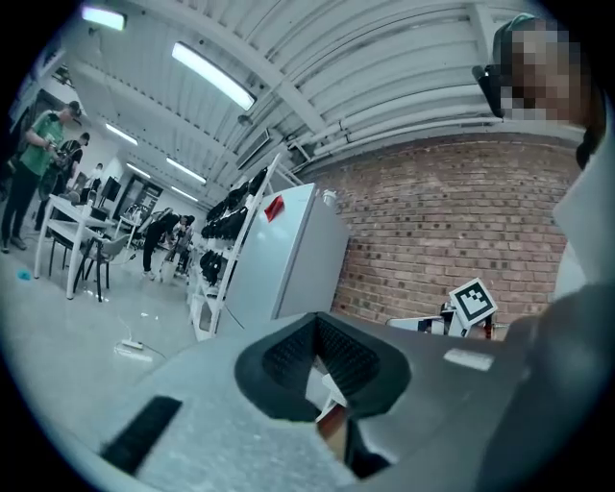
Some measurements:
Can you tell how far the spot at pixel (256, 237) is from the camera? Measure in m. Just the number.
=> 0.93
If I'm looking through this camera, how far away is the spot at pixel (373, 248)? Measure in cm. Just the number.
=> 105
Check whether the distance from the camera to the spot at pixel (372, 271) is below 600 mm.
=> No.
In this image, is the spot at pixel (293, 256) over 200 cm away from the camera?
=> No.
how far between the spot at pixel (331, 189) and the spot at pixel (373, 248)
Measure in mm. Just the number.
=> 904
